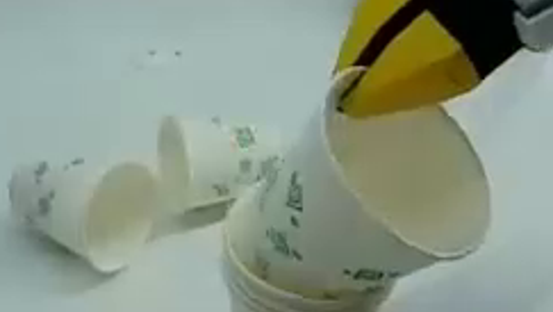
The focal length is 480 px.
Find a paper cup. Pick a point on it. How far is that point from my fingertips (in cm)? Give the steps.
Where the fingertips would meet: at (232, 304), depth: about 12.4 cm
Paper cup: at (96, 208), depth: about 28.0 cm
Ahead = object depth - fingertip depth = 28.0 - 12.4 = 15.6 cm
Right of the fingertips: about -8.6 cm
Down from the fingertips: about 0.4 cm
Total distance = sqrt(ahead^2 + right^2 + down^2) = sqrt(15.6^2 + (-8.6)^2 + 0.4^2) = 17.8 cm
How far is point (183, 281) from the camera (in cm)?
29.5
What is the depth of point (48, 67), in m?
0.592
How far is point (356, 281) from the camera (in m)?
0.151
